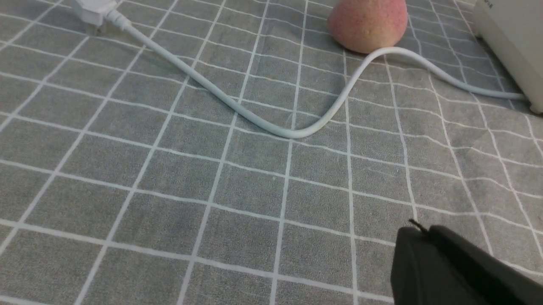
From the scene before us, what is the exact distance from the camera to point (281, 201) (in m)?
0.26

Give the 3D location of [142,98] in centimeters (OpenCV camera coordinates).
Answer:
(-9.9, -4.4, 28.8)

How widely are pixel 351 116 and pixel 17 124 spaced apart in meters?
0.26

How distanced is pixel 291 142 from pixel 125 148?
0.12m

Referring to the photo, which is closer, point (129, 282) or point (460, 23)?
point (129, 282)

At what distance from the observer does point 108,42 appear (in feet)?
1.06

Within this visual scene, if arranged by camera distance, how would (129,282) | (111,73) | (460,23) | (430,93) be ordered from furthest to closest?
(460,23) → (430,93) → (111,73) → (129,282)

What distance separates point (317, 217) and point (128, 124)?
0.473ft

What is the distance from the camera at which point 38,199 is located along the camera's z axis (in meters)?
0.21

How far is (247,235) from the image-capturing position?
0.23 metres

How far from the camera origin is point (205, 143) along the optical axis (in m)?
0.27

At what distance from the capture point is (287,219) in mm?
247

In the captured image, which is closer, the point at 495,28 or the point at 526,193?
the point at 526,193

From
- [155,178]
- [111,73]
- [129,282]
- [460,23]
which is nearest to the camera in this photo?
[129,282]

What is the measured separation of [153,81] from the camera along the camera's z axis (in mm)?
305

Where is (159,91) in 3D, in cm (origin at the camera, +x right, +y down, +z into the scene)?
(-8.9, -5.2, 29.9)

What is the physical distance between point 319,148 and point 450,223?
11.2cm

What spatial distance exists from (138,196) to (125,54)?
148 millimetres

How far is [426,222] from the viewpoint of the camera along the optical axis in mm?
280

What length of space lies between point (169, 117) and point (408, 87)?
250 millimetres

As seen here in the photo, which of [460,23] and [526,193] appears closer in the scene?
[526,193]

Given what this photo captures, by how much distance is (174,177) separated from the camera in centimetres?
24.4

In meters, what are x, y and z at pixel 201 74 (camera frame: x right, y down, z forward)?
(-0.063, -0.072, 0.331)
